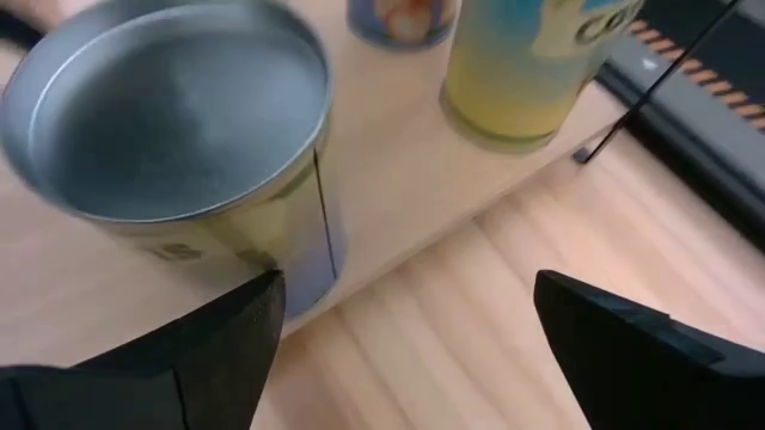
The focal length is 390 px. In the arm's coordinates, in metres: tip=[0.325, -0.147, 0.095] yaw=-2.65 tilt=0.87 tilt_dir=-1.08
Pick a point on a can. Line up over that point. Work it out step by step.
Can: at (169, 120)
Spot straight below the gripper: (397, 349)
Gap right in the picture ≈ -0.060 m
Gap up in the picture ≈ 0.026 m
Picture right, in the arm's axes = (cos(yaw), sin(yaw)) = (cos(-2.65), sin(-2.65)) = (-0.882, -0.472)
Picture up, in the arm's axes = (-sin(yaw), cos(yaw)) = (0.472, -0.882)
Move = gap right × picture right + gap up × picture up = -0.060 × (-0.882, -0.472) + 0.026 × (0.472, -0.882) = (0.065, 0.005) m
Target = tip + move = (0.325, -0.147) + (0.065, 0.005) = (0.390, -0.142) m
Distance to move = √(0.065² + 0.005²) = 0.065 m
Lined up already (within 0.02 m)? 0.065 ≥ 0.02, so no
